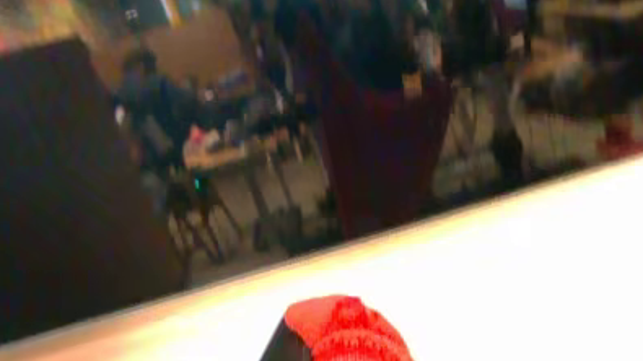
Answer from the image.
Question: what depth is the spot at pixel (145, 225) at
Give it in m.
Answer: 0.678 m

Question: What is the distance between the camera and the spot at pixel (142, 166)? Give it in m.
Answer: 0.647 m

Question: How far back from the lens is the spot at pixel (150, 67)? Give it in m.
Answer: 0.599 m

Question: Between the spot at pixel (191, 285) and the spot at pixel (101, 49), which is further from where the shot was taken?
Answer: the spot at pixel (191, 285)

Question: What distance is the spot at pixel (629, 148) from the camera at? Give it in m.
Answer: 0.643 m

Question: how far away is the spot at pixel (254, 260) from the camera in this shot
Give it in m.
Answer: 0.699 m

